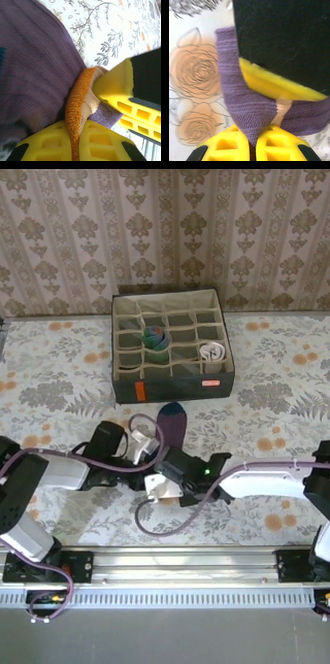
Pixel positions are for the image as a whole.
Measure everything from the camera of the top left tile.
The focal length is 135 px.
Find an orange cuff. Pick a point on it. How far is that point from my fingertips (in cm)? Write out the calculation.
Where the fingertips would meet: pixel (74, 127), depth ≈ 9.4 cm
Orange cuff: pixel (76, 99), depth ≈ 9.0 cm
Ahead = object depth − fingertip depth = 9.0 − 9.4 = -0.4 cm
Right of the fingertips ≈ 0.1 cm
Down from the fingertips ≈ -2.1 cm
Distance = √(ahead² + right² + down²) = √((-0.4)² + 0.1² + (-2.1)²) = 2.1 cm
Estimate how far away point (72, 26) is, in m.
0.136
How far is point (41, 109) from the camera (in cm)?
8.8
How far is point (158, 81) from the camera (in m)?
0.075
